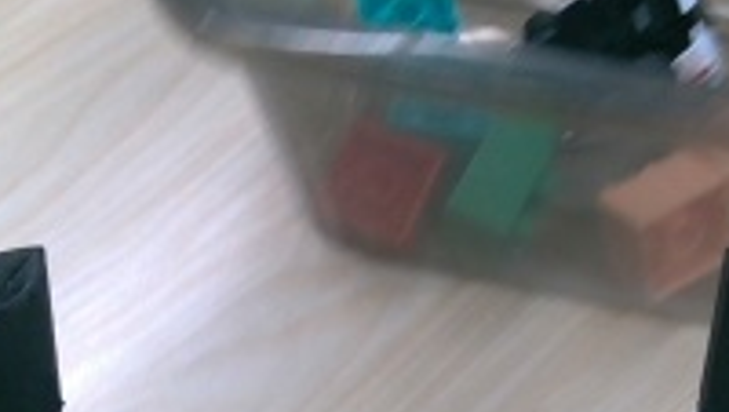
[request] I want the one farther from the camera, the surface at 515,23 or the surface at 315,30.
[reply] the surface at 515,23
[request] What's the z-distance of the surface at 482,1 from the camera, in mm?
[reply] about 314 millimeters
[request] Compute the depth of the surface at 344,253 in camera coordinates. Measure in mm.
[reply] about 267 millimeters
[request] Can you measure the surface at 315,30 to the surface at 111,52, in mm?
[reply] about 188 millimeters
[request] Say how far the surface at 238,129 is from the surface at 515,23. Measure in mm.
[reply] about 113 millimeters
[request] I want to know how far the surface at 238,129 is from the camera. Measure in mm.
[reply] about 290 millimeters
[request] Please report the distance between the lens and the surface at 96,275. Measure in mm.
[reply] about 265 millimeters
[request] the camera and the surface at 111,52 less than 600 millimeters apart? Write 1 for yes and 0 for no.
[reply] 1
